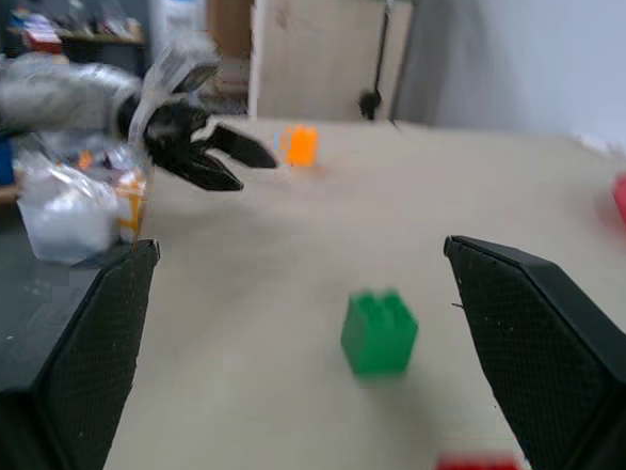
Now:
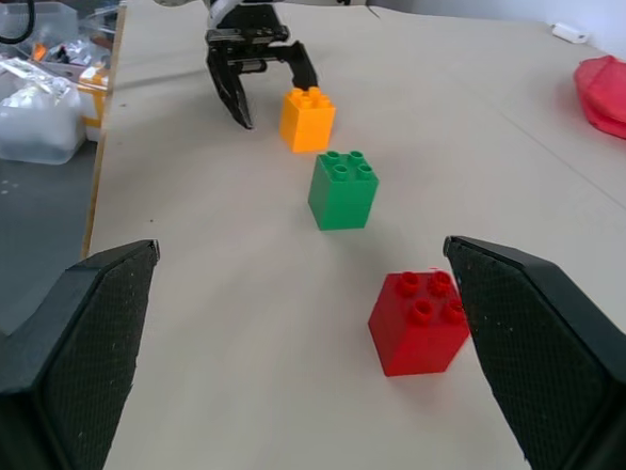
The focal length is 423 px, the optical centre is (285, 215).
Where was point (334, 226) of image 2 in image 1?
[367, 369]
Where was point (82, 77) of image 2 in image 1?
[121, 181]
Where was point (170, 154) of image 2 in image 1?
[194, 279]
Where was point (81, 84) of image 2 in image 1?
[119, 189]
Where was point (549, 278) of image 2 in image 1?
on the gripper
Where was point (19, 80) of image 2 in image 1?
[64, 185]
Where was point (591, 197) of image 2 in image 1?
out of view
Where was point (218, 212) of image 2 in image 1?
[241, 348]
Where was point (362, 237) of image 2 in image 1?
[399, 383]
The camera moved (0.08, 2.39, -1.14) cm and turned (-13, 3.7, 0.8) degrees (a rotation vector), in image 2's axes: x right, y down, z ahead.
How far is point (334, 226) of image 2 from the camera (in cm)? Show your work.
In image 1: (367, 369)
Lens distortion: small
Without the rotation = (367, 369) rotated by (13, -3.7, -0.8) degrees = (337, 265)
Shift in y = 265 - 226 = 39 px
Pixels from centre = 265 - 215 = 50 px
Depth = (focal length * move down - pixels from centre * move ahead) / shift = (423 * 2.39 - 50 * (-1.14)) / 39 = (1010.97 - (-57)) / 39 = 1067.97 / 39 = 27.4 cm
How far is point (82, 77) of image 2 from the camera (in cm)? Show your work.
In image 1: (121, 181)
Lens distortion: small
Without the rotation = (121, 181) rotated by (13, -3.7, -0.8) degrees = (79, 81)
Shift in y = 81 - 77 = 4 px, too small to triangulate
Depth ~ 125.4 cm
